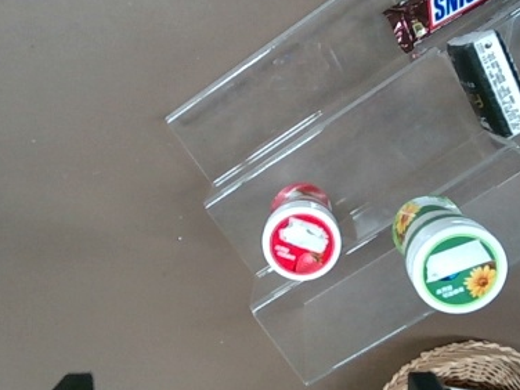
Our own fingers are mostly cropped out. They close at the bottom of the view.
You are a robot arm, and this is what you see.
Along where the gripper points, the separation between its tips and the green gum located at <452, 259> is 14.9 cm.
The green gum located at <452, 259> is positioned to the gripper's right.
